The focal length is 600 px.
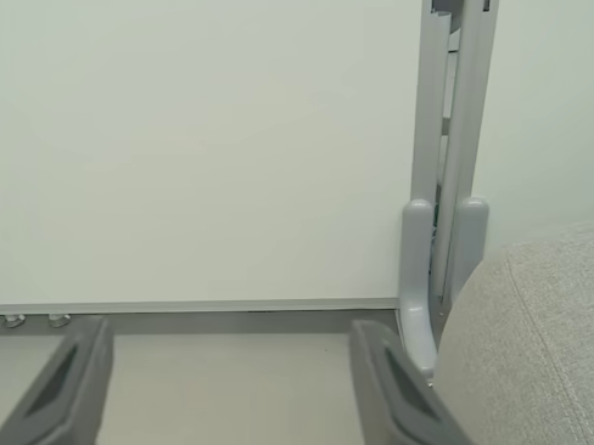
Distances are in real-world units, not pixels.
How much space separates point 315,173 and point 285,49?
0.538ft

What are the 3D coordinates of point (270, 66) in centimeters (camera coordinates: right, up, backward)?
(-3.4, 18.9, -75.5)

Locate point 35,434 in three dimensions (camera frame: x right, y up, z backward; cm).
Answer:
(-3.5, -2.9, -7.5)

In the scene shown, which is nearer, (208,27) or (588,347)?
(588,347)

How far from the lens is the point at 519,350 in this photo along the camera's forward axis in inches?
17.20

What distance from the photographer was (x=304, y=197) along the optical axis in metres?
0.832

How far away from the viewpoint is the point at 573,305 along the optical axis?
44.1 centimetres

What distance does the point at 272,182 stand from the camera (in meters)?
0.824

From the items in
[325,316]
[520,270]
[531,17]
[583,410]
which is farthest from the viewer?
[325,316]

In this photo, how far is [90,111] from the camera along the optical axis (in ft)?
2.550

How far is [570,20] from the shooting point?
2.392 feet

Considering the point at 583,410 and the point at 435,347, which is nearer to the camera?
the point at 583,410

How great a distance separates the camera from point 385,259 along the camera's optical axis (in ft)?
2.877

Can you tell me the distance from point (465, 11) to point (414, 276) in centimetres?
34.4

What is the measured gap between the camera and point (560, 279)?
471 millimetres

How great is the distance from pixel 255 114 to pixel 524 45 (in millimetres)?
317

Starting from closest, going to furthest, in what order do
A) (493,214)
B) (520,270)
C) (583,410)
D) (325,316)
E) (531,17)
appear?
(583,410) < (520,270) < (531,17) < (493,214) < (325,316)

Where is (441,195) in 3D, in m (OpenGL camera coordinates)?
(0.187, 0.033, -0.831)

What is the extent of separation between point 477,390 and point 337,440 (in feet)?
1.129

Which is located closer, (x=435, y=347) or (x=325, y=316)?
(x=435, y=347)

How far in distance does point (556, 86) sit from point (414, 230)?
234mm

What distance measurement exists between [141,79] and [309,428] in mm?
503

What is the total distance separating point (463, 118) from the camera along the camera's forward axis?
2.566 feet
